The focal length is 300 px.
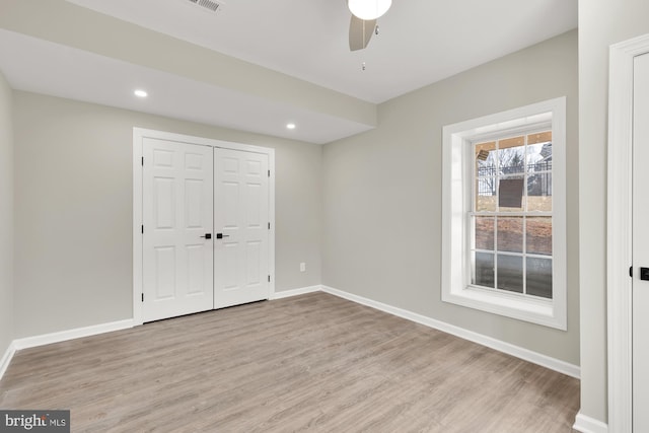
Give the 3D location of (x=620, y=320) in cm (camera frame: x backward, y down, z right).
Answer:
(-164, 57, 162)

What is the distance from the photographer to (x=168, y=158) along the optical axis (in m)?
3.62

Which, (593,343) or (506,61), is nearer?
(593,343)

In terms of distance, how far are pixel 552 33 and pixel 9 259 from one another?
16.5 feet

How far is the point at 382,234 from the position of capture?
3982mm

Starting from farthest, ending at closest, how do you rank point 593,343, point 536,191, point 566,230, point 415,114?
1. point 415,114
2. point 536,191
3. point 566,230
4. point 593,343

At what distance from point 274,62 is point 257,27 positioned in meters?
0.55

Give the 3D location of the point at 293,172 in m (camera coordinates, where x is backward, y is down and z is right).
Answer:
(-4.71, -0.68, -0.49)

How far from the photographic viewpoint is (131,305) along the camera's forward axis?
338 centimetres

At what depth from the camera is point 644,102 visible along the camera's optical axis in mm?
1581

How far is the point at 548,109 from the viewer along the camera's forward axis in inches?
98.7

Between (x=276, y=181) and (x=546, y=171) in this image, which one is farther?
(x=276, y=181)

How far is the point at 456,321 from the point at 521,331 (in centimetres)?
62

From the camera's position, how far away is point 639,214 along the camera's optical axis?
1588 mm

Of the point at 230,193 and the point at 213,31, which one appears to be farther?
the point at 230,193

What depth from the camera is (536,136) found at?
2.86 metres

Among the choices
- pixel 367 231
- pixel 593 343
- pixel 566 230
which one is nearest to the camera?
pixel 593 343

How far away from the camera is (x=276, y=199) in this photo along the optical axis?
4.54m

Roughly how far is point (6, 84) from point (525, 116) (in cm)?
452

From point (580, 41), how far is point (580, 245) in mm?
1230

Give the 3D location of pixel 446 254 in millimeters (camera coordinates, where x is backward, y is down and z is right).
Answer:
(-3236, 405, 1319)

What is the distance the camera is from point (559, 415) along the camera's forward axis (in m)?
1.91

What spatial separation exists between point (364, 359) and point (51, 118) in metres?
3.79
